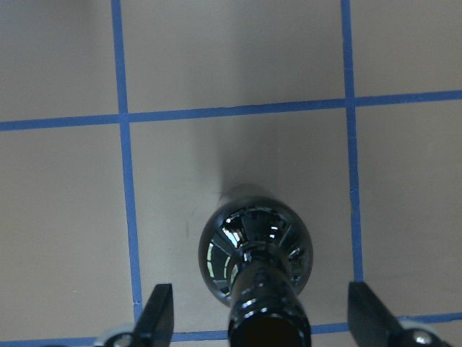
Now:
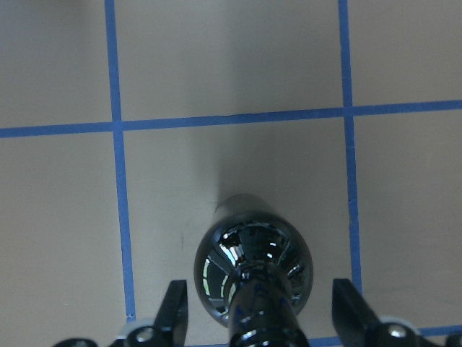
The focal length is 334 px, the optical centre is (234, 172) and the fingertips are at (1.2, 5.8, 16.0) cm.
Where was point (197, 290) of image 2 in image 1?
[202, 273]
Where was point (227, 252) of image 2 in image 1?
[230, 235]
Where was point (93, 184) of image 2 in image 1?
[100, 175]
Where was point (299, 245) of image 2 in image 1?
[300, 229]
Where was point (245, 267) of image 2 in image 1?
[247, 247]
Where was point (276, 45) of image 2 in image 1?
[279, 38]
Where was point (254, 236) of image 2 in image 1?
[256, 219]
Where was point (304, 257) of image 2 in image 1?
[304, 241]
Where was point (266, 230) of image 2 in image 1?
[267, 215]
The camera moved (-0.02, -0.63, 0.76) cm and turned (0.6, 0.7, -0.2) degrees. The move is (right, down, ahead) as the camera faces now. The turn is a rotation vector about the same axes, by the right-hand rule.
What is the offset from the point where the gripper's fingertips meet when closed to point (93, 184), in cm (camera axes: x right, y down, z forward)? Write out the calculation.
In image 1: (100, 175)
Lens distortion: small
Without the rotation = (100, 175) rotated by (-0.6, -0.7, 0.2) degrees = (95, 178)
Disparity in y = 178 − 184 = -6 px, too small to triangulate
Depth by eye ≈ 35.0 cm
Right of the camera = (x − centre x) × depth / focal length = (93 − 234) × 35.0 / 334 = -14.8 cm
Down from the camera = (y − centre y) × depth / focal length = (184 − 172) × 35.0 / 334 = 1.3 cm
Offset = (right, down, depth) − fingertips = (-14.8, 1.3, 35.0) − (1.2, 5.8, 16.0) = (-16.0, -4.5, 19.0) cm
Would the fingertips close on that exact spot? no
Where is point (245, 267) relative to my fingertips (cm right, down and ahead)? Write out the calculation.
In image 1: (247, 247)
Lens distortion: small
Without the rotation = (247, 247) rotated by (-0.6, -0.7, 0.2) degrees = (243, 251)
Disparity in y = 251 − 267 = -16 px
Pixels from centre = 251 − 172 = 79 px
Depth = (focal length × move down − pixels from centre × move ahead) / disparity = (334 × (-0.63) − 79 × 0.76) / (-16) = (-210.42 − 60.04) / (-16) = -270.46 / (-16) = 16.9 cm
Right of the camera = (x − centre x) × depth / focal length = (245 − 234) × 16.9 / 334 = 0.6 cm
Down from the camera = (y − centre y) × depth / focal length = (267 − 172) × 16.9 / 334 = 4.8 cm
Offset = (right, down, depth) − fingertips = (0.6, 4.8, 16.9) − (1.2, 5.8, 16.0) = (-0.6, -1.0, 0.9) cm
Would the fingertips close on that exact spot? maybe
